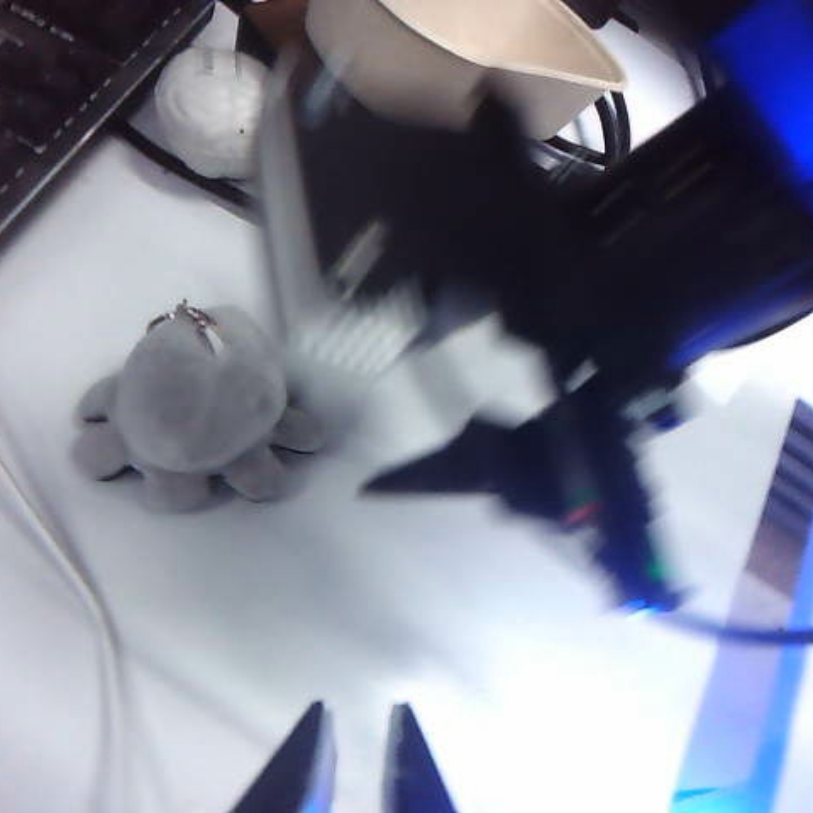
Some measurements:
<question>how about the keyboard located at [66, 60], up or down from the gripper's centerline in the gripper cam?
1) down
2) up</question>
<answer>2</answer>
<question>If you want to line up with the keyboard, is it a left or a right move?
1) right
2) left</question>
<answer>2</answer>
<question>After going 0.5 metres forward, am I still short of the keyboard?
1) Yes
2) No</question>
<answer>2</answer>
